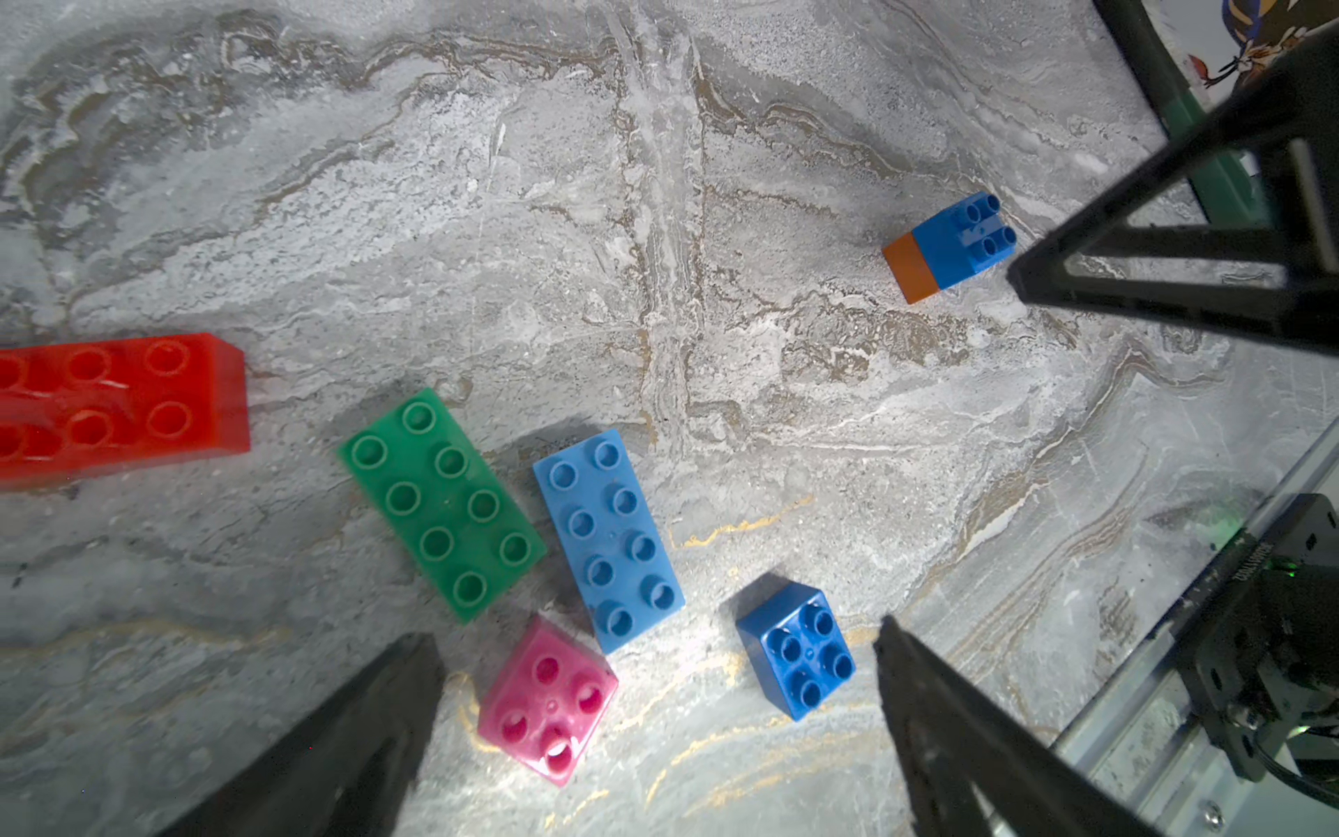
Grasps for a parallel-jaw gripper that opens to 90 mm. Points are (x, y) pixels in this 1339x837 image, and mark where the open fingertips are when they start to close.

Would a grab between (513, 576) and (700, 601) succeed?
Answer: No

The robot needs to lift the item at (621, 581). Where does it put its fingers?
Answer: [[534, 446], [621, 706]]

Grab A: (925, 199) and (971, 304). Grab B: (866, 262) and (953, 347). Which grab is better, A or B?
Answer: A

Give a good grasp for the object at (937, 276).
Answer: [[930, 327], [936, 192]]

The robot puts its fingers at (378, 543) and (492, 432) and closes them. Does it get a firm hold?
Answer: Yes

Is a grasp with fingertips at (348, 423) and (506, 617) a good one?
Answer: Yes

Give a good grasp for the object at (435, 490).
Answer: [[342, 601], [538, 409]]

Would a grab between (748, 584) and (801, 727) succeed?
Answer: Yes

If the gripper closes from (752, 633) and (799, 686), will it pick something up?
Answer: No

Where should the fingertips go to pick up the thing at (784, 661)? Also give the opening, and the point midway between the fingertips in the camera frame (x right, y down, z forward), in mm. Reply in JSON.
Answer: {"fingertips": [[735, 689], [837, 603]], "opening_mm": 54, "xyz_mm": [51, 92, 185]}

